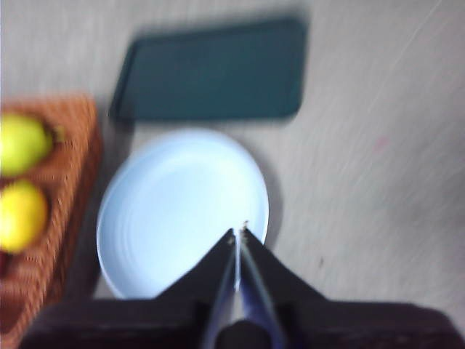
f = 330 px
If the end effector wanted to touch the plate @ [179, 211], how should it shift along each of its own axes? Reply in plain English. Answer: Move the gripper 6.8 cm left, 10.3 cm down and 22.9 cm forward.
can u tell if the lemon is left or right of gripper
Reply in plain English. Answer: That's left.
